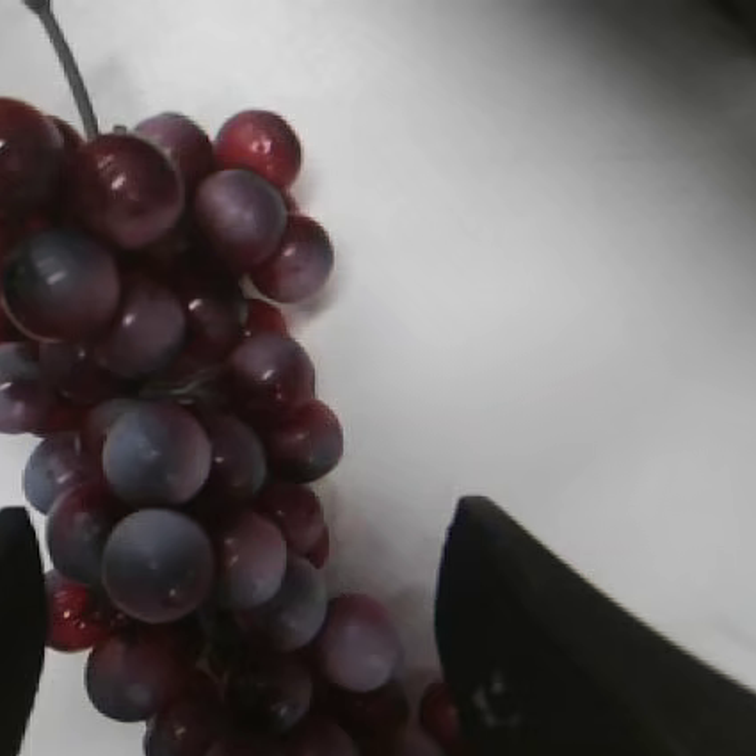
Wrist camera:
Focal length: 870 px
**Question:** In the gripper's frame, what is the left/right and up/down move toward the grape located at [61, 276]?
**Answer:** Left 0.024 metres; up 0.040 metres.

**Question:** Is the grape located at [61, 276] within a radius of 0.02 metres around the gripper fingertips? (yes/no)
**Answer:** No.

